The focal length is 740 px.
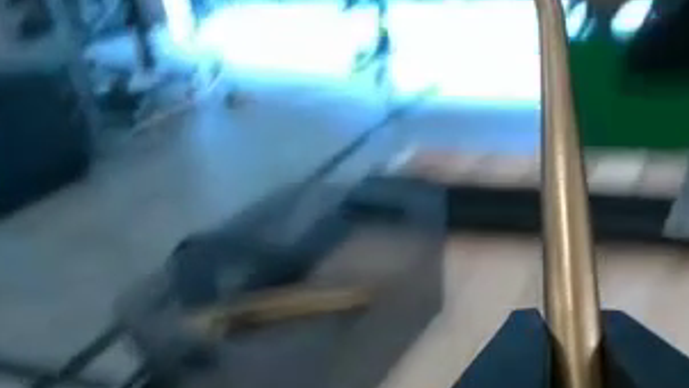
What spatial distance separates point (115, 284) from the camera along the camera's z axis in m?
2.512

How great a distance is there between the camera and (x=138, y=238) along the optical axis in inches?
110.17

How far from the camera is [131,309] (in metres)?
0.455

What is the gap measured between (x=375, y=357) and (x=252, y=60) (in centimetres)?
419.0

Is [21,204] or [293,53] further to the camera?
[293,53]

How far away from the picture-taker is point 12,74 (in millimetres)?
3266

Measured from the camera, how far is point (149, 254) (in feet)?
8.731

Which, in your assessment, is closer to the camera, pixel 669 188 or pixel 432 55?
pixel 669 188

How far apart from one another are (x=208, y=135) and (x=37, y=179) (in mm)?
760

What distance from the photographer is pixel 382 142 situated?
3259 millimetres

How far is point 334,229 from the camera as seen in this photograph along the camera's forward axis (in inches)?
23.79

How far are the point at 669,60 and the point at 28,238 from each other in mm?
3053

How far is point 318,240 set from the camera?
59.7 cm

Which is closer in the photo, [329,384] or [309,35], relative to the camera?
[329,384]

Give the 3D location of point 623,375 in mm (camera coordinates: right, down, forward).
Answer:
(32, 21, 80)

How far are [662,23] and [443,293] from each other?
1.195 ft

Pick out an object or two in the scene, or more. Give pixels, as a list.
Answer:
- gold fork (550,142)

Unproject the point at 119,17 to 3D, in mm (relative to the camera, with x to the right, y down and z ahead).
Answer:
(-1179, -956, 4381)
